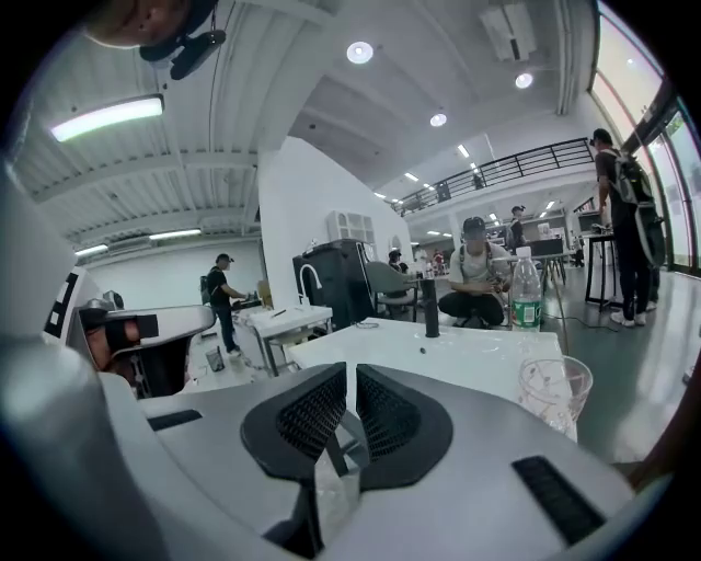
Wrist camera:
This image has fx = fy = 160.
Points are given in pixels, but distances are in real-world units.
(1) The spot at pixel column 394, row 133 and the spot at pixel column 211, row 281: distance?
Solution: 6.64 m
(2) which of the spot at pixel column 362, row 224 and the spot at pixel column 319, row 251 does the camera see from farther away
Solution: the spot at pixel column 362, row 224
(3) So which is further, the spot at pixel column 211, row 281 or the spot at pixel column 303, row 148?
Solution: the spot at pixel column 303, row 148
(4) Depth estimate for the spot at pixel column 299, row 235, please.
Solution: 2.38 m
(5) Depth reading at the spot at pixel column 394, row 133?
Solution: 4.44 m
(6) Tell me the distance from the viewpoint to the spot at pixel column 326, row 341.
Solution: 0.59 m
